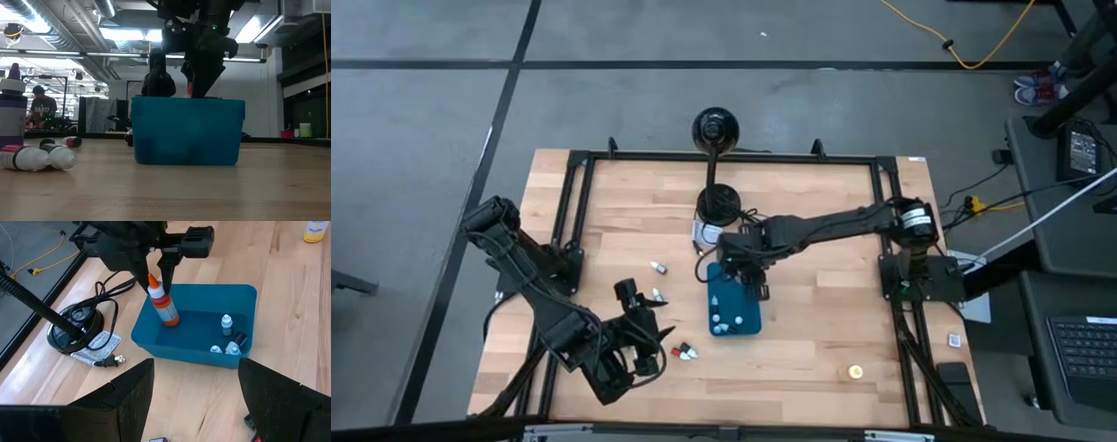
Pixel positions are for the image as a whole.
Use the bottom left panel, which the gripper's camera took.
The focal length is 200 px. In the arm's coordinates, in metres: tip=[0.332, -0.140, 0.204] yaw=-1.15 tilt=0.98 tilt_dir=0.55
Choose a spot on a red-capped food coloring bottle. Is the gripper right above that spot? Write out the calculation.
Red-capped food coloring bottle: pixel (163, 307)
Where the gripper would land: (211, 432)
Offset right in the picture ≈ -0.058 m
Offset up in the picture ≈ 0.191 m
Picture right, in the arm's axes = (cos(yaw), sin(yaw)) = (cos(-1.15), sin(-1.15)) = (0.408, -0.913)
Picture up, in the arm's axes = (-sin(yaw), cos(yaw)) = (0.913, 0.408)
Move = offset right · picture right + offset up · picture up = -0.058 · (0.408, -0.913) + 0.191 · (0.913, 0.408) = (0.151, 0.131) m
New position = tip + move = (0.332, -0.140) + (0.151, 0.131) = (0.483, -0.009) m
Distance to move = √(0.151² + 0.131²) = 0.200 m
Lined up (within 0.02 m)? 0.200 ≥ 0.02, so no
